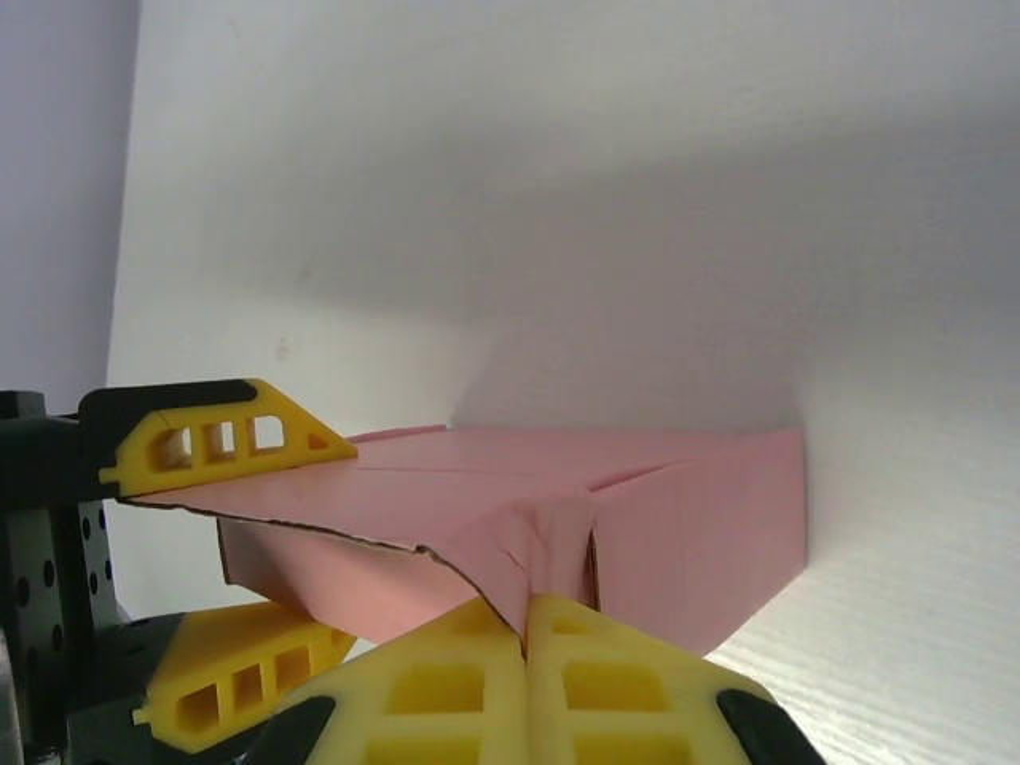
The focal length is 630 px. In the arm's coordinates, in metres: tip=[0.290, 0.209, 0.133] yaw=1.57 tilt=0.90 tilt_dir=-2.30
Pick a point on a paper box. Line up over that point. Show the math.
Paper box: pixel (686, 510)
Spot straight below the gripper: (643, 579)
Gap right in the image ≈ 0.002 m
Gap up in the image ≈ 0.012 m
Image right, in the arm's axes = (cos(yaw), sin(yaw)) = (cos(1.57), sin(1.57)) = (0.001, 1.000)
Image up, in the arm's axes = (-sin(yaw), cos(yaw)) = (-1.000, 0.001)
Move = gap right · image right + gap up · image up = 0.002 · (0.001, 1.000) + 0.012 · (-1.000, 0.001) = (-0.012, 0.002) m
New position = tip + move = (0.290, 0.209) + (-0.012, 0.002) = (0.278, 0.211) m
Length of the move = √((-0.012)² + 0.002²) = 0.012 m
Lined up to begin with (within 0.02 m)? 0.012 < 0.02, so yes
